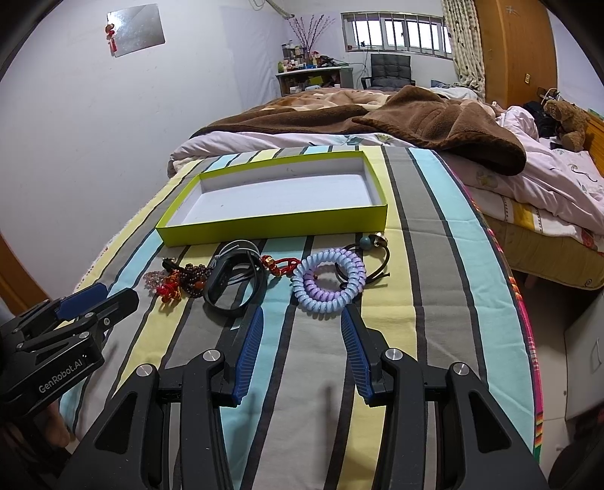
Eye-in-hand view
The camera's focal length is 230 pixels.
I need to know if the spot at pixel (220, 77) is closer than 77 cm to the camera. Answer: no
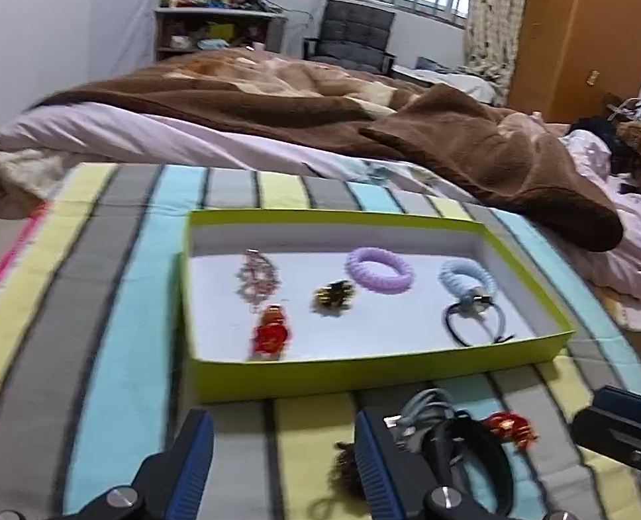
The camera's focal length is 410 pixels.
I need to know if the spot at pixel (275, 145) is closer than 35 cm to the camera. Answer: no
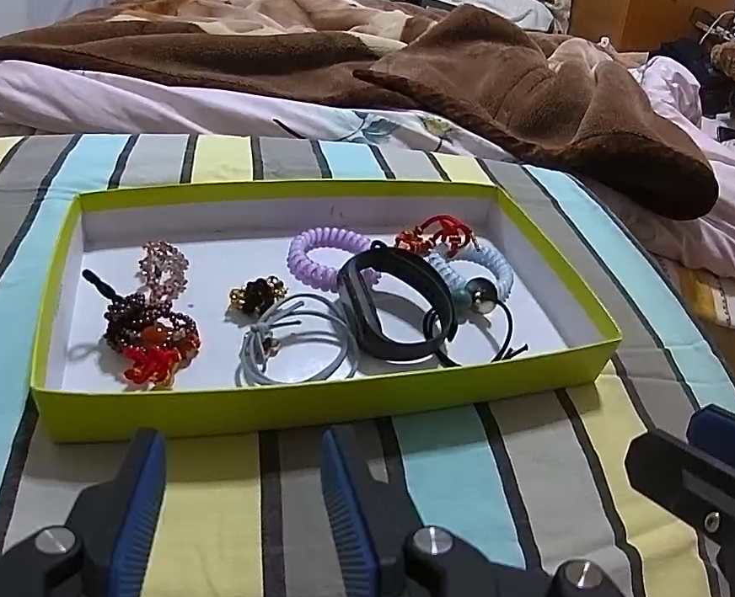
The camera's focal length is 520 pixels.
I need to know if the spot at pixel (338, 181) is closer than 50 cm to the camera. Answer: yes
